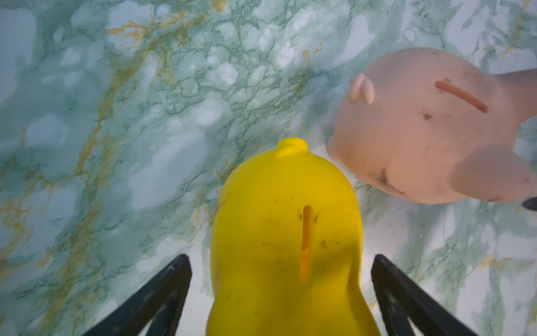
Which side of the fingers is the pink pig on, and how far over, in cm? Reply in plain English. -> The TCP must translate sideways to align with the pink pig, by 8.7 centimetres right.
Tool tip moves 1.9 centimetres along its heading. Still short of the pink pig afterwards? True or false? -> True.
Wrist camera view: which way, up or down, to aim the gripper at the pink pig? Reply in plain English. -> In the camera picture, the vertical way to aim at the pink pig is up.
